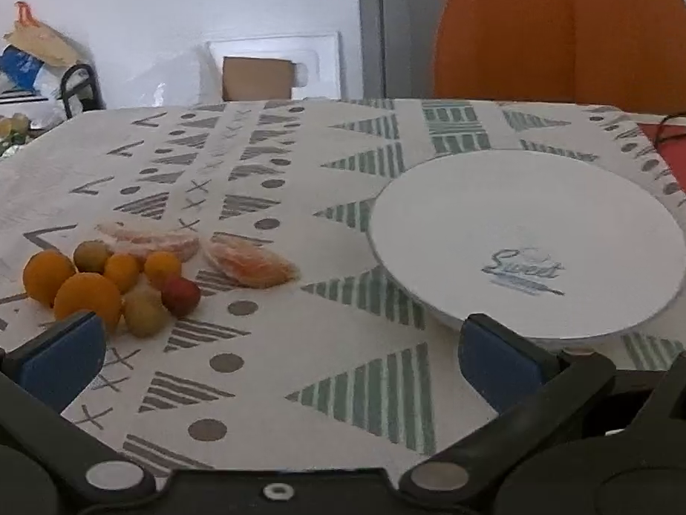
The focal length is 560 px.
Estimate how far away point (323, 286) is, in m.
0.34
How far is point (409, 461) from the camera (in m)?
0.22
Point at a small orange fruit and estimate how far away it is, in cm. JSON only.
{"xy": [46, 270], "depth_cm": 34.1}
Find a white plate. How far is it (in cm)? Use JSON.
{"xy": [557, 247], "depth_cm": 33.8}
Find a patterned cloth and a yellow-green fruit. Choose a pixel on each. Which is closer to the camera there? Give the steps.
Patterned cloth: pixel (330, 368), depth ≈ 28.1 cm
Yellow-green fruit: pixel (145, 314), depth ≈ 31.5 cm
Compare the depths: 28.1 < 31.5
Closer: patterned cloth
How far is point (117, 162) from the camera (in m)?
0.55
